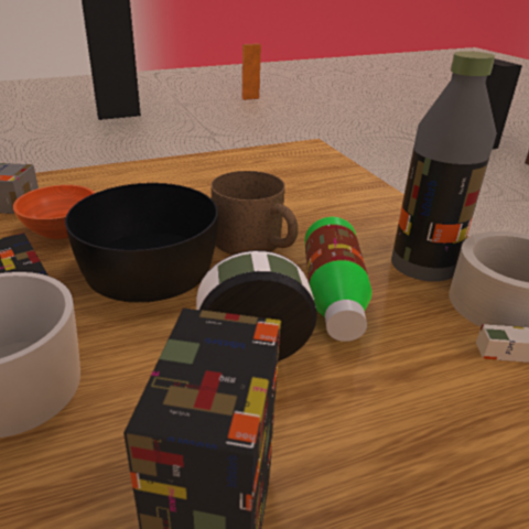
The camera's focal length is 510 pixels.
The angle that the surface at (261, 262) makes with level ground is 4 deg.
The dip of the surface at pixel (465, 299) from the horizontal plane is 90 deg.
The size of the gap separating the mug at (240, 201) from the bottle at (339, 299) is 0.008 m.
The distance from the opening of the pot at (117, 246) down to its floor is 0.055 m.
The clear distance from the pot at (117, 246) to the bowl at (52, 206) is 0.017 m.
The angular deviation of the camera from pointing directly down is 58 deg.
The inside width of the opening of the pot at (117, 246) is 0.136 m.
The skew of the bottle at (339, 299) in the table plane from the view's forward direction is 0 deg.
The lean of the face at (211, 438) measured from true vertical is 90 deg.
